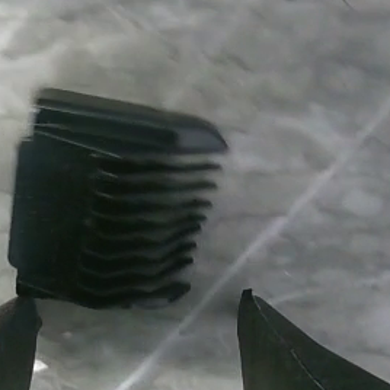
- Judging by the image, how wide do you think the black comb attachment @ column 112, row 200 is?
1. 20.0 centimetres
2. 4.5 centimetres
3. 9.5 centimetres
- 2.
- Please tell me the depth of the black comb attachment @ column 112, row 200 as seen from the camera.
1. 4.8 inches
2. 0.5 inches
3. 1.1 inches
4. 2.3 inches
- 1.
